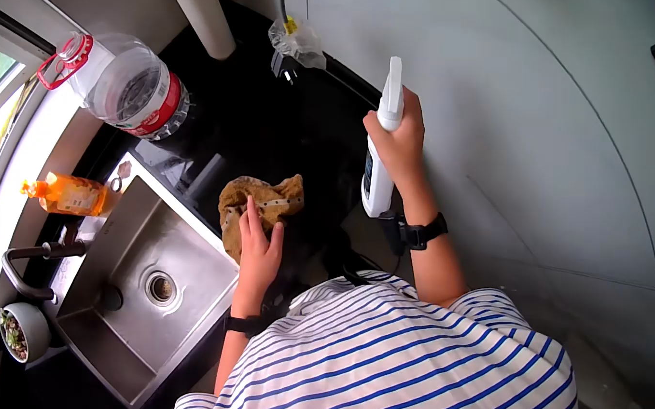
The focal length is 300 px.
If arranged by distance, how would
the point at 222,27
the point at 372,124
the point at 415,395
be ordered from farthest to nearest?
the point at 222,27 → the point at 372,124 → the point at 415,395

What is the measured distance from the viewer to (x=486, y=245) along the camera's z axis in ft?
2.208

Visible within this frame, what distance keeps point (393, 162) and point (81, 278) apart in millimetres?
866

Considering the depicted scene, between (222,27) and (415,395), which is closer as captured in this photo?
(415,395)

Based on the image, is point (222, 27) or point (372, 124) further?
point (222, 27)

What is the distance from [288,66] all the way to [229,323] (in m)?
0.413

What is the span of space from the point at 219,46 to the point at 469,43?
535mm

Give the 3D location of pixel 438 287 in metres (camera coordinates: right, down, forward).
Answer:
(0.161, 0.114, 0.390)

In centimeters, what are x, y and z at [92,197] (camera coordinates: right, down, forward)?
(-55.7, -3.0, 54.8)

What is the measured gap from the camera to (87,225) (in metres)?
0.611

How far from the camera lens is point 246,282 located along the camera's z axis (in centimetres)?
43.6

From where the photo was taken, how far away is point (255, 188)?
1.966 ft

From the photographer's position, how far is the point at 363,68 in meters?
0.569

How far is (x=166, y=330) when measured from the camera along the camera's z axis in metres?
0.766

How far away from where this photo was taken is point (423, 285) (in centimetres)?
40.8

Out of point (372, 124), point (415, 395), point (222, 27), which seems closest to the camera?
point (415, 395)

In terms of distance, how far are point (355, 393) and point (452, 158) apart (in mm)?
520

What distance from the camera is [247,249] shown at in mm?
462

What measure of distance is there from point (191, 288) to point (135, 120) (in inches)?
20.78

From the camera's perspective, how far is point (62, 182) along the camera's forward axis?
0.443m

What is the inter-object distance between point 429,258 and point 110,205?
72.9 centimetres

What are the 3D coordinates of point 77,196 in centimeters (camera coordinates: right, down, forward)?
(-56.3, -3.1, 49.8)
